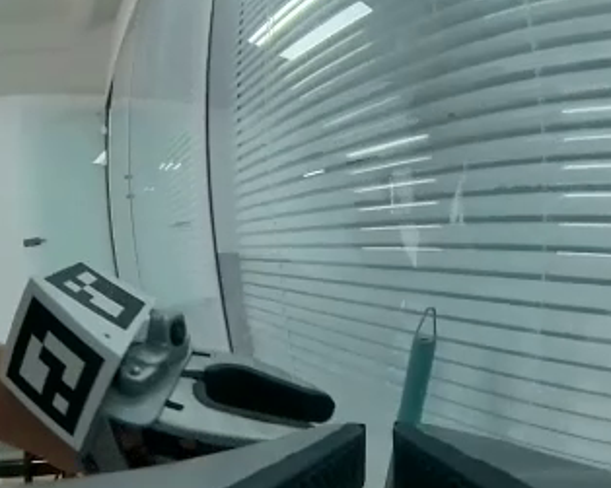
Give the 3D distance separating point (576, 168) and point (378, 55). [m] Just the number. 0.245
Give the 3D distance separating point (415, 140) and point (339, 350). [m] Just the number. 0.297
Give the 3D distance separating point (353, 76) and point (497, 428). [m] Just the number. 0.433
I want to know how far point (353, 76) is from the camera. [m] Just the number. 0.337
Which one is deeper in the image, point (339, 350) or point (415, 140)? point (339, 350)
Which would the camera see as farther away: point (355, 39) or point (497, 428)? point (355, 39)
